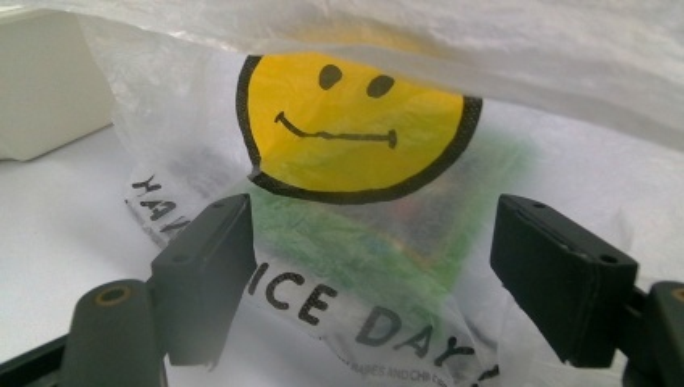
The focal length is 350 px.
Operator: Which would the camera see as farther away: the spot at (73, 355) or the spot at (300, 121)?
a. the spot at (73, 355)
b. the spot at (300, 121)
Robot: b.
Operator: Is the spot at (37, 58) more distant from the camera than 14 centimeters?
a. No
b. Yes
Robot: b.
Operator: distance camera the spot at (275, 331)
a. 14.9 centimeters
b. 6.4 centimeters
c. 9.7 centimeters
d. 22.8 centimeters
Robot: a.
